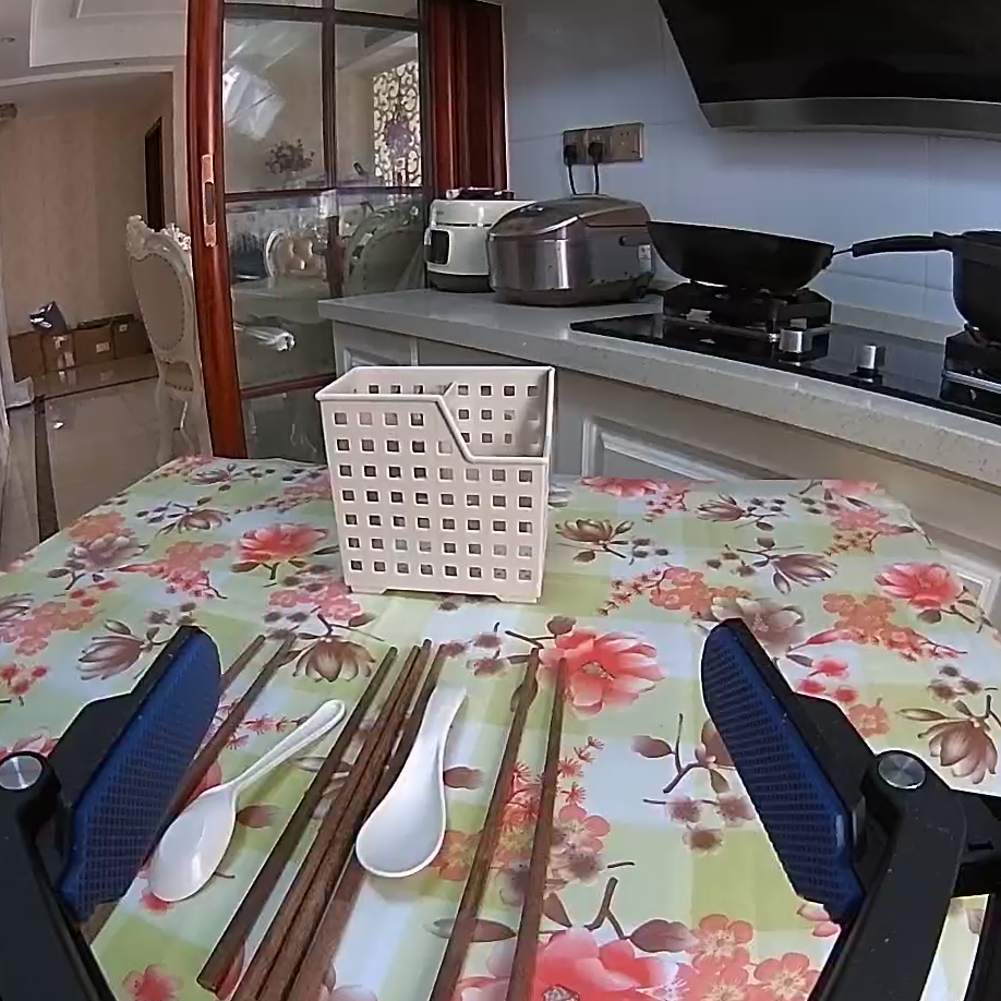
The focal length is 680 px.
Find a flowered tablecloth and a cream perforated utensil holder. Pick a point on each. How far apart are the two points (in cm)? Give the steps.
Flowered tablecloth: at (841, 608), depth ≈ 42.2 cm
Cream perforated utensil holder: at (443, 483), depth ≈ 43.7 cm
Difference across the image ≈ 29.9 cm
Depth difference = 43.7 - 42.2 = 1.5 cm
Total distance = √(difference across the image² + depth difference²) = √(29.9² + 1.5²) = 29.9 cm
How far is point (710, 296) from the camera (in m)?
0.976
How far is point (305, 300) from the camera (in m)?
1.717
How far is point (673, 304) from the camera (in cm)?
102.1
